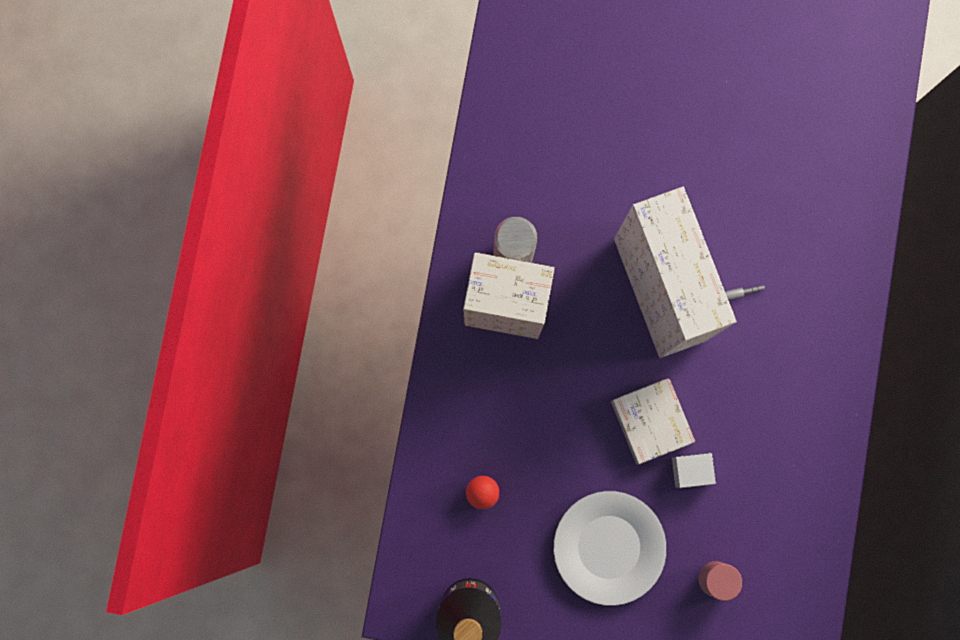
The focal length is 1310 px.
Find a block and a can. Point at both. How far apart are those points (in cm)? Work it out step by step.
Block: pixel (693, 470), depth ≈ 168.1 cm
Can: pixel (515, 240), depth ≈ 162.0 cm
Difference across the image ≈ 37.1 cm
Depth difference = 168.1 − 162.0 = 6.1 cm
Straight-line distance = √(difference across the image² + depth difference²) = √(37.1² + 6.1²) = 37.6 cm
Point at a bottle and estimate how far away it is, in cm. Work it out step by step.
Position in the image: (469, 612)
Edge pixels: (439, 609), (499, 609)
Size in the image = 499 − 439 = 60 px
Physical size ≈ 6.9 cm
Distance from the camera = focal length × physical size / size in the image = 1310 × 6.9 / 60 = 150.7 cm
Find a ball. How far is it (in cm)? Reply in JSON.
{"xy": [482, 492], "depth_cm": 167.3}
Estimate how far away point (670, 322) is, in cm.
157.1
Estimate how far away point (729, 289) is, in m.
1.748
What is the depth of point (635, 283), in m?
1.714
